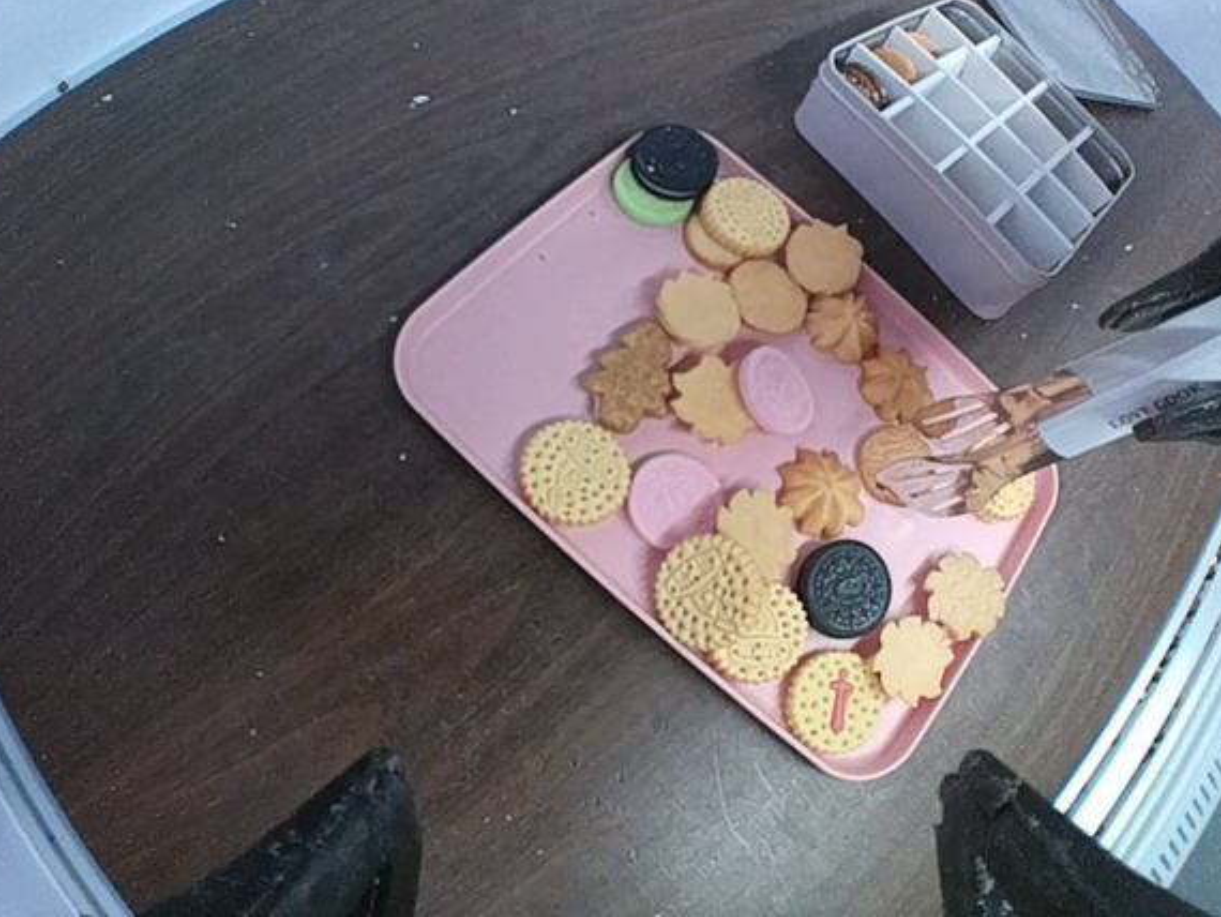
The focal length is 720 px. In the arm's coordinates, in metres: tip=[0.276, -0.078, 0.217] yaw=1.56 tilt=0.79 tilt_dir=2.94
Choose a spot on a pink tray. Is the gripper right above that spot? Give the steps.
Pink tray: at (485, 337)
Spot straight below the gripper: (581, 718)
Gap right in the picture ≈ -0.053 m
Gap up in the picture ≈ 0.168 m
Picture right, in the arm's axes = (cos(yaw), sin(yaw)) = (cos(1.56), sin(1.56)) = (0.011, 1.000)
Picture up, in the arm's axes = (-sin(yaw), cos(yaw)) = (-1.000, 0.011)
Move = gap right × picture right + gap up × picture up = -0.053 × (0.011, 1.000) + 0.168 × (-1.000, 0.011) = (-0.169, -0.051) m
Goal = tip + move = (0.276, -0.078) + (-0.169, -0.051) = (0.107, -0.129) m
Length of the move = √((-0.169)² + (-0.051)²) = 0.177 m
Lined up (within 0.02 m)? 0.177 ≥ 0.02, so no
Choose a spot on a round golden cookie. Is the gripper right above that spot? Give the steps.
Round golden cookie: at (894, 451)
Spot straight below the gripper: (581, 718)
Gap right in the picture ≈ 0.147 m
Gap up in the picture ≈ 0.125 m
Picture right, in the arm's axes = (cos(yaw), sin(yaw)) = (cos(1.56), sin(1.56)) = (0.011, 1.000)
Picture up, in the arm's axes = (-sin(yaw), cos(yaw)) = (-1.000, 0.011)
Move = gap right × picture right + gap up × picture up = 0.147 × (0.011, 1.000) + 0.125 × (-1.000, 0.011) = (-0.123, 0.148) m
Goal = tip + move = (0.276, -0.078) + (-0.123, 0.148) = (0.153, 0.070) m
Length of the move = √((-0.123)² + 0.148²) = 0.192 m
Lined up (within 0.02 m)? 0.192 ≥ 0.02, so no
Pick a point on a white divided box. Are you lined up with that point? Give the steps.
White divided box: at (975, 133)
Spot straight below the gripper: (581, 718)
Gap right in the picture ≈ 0.216 m
Gap up in the picture ≈ 0.319 m
Picture right, in the arm's axes = (cos(yaw), sin(yaw)) = (cos(1.56), sin(1.56)) = (0.011, 1.000)
Picture up, in the arm's axes = (-sin(yaw), cos(yaw)) = (-1.000, 0.011)
Move = gap right × picture right + gap up × picture up = 0.216 × (0.011, 1.000) + 0.319 × (-1.000, 0.011) = (-0.317, 0.220) m
Goal = tip + move = (0.276, -0.078) + (-0.317, 0.220) = (-0.041, 0.142) m
Length of the move = √((-0.317)² + 0.220²) = 0.386 m
Lined up (within 0.02 m)? 0.386 ≥ 0.02, so no
